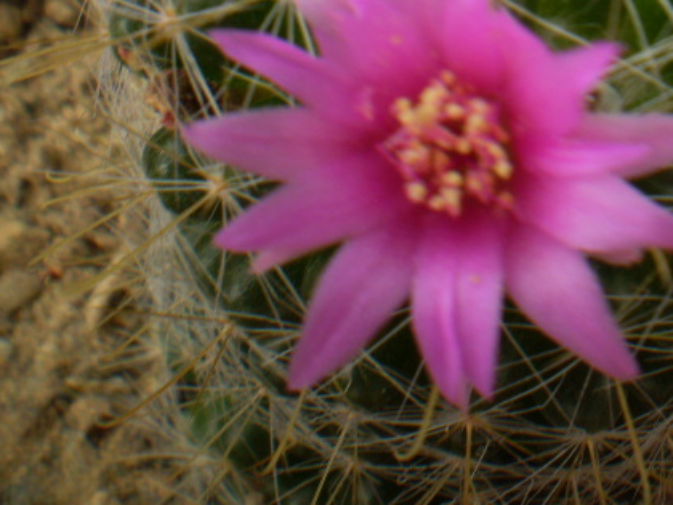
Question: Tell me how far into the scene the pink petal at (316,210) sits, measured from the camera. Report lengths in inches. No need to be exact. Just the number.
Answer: 2

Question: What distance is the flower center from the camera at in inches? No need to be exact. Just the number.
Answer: 2

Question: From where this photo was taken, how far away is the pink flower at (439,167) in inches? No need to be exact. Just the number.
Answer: 2

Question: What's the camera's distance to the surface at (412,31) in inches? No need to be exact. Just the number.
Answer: 2

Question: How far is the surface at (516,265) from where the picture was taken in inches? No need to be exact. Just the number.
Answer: 2

